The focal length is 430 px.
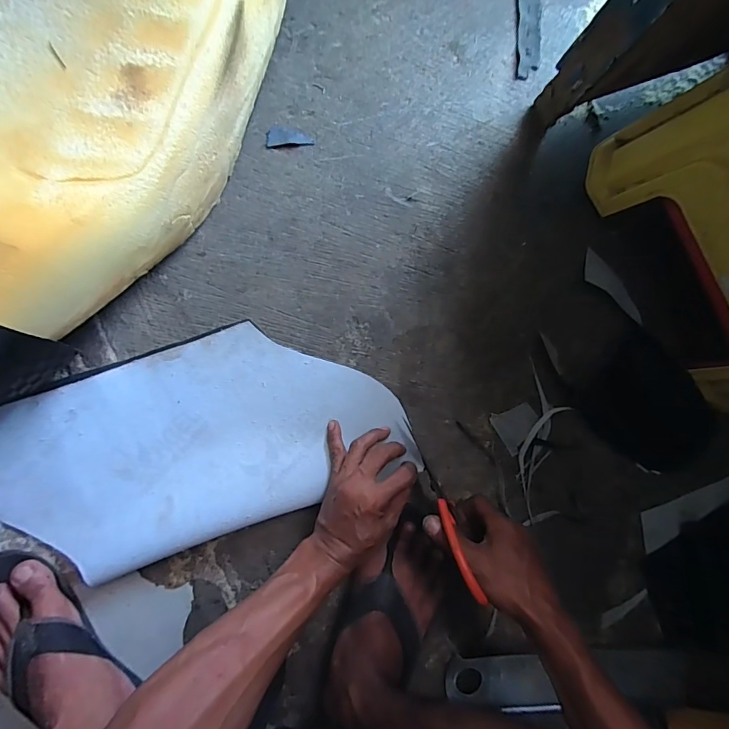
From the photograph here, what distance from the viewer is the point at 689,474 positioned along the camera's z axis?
54.4 cm

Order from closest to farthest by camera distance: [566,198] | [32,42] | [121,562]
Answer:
[32,42] → [121,562] → [566,198]

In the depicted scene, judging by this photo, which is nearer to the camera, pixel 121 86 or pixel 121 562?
pixel 121 86

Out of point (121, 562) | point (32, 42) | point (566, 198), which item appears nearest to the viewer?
point (32, 42)

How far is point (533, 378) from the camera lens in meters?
0.535

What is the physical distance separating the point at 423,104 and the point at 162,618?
691mm

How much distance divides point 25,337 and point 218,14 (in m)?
0.349

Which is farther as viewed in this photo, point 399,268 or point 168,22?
point 399,268

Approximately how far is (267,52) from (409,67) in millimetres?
175

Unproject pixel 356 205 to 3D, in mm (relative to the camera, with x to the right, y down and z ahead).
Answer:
(-9, -197, 515)

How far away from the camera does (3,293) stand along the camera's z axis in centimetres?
36.5

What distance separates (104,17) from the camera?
0.366 metres

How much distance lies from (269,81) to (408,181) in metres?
0.205

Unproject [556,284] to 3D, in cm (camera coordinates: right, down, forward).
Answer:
(24.4, -10.3, 53.0)

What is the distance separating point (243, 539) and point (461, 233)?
1.516 feet

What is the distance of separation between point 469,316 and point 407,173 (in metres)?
0.195

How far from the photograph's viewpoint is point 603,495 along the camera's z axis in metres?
0.545

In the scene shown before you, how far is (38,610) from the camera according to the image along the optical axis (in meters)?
0.462

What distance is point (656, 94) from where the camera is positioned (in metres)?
0.526

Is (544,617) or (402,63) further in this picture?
(402,63)

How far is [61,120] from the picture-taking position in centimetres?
37.0

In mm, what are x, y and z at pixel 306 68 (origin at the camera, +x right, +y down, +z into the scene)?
(-69, -362, 501)

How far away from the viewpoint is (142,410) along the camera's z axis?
0.502m
